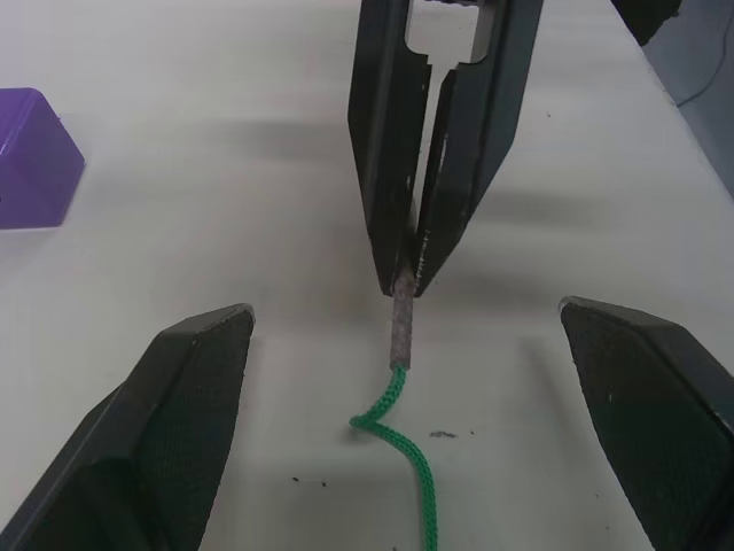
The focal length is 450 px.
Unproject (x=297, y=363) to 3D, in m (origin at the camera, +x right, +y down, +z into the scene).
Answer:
(-0.016, 0.021, 0.107)

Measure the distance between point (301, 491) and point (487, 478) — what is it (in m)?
0.039

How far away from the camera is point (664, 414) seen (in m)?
0.067

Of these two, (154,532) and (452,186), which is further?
(452,186)

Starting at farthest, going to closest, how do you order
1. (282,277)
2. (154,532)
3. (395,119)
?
(282,277)
(395,119)
(154,532)

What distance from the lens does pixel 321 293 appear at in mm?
116

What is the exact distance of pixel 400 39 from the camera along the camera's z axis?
0.268 feet

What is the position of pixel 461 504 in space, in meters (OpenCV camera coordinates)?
(0.020, 0.048, 0.092)

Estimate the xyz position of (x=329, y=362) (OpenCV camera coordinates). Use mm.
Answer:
(-9, 21, 107)

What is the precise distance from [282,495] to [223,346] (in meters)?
0.035

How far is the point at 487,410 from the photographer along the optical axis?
0.337 ft

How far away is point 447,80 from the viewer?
0.082 meters

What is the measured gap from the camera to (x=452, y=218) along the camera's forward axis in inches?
3.53

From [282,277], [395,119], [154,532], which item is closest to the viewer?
[154,532]

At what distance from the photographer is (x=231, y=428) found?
85mm

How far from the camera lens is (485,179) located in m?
0.087

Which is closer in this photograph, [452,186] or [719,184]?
[452,186]

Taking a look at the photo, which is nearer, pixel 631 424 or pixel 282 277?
pixel 631 424

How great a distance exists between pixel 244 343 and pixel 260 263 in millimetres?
37

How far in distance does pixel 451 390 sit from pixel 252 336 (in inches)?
1.94

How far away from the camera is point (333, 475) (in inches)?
3.70

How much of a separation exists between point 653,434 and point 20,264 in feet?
0.524

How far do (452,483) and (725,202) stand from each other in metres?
0.125
